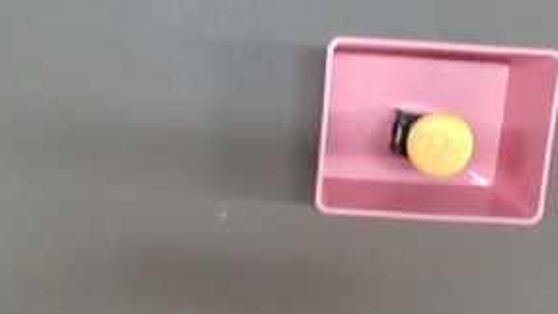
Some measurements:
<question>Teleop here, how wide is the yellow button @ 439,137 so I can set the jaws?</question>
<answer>About 0.039 m.</answer>
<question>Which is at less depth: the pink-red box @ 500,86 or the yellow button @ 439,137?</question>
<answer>The yellow button.</answer>
